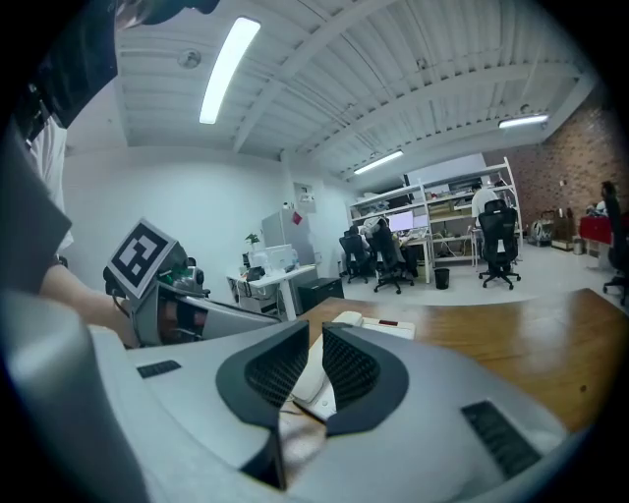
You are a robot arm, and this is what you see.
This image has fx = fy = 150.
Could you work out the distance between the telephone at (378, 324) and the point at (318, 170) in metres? 3.35
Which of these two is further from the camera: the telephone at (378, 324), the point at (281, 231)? point at (281, 231)
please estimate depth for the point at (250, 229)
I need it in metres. 2.13
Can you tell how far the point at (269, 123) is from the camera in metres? 1.79
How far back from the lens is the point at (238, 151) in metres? 2.11
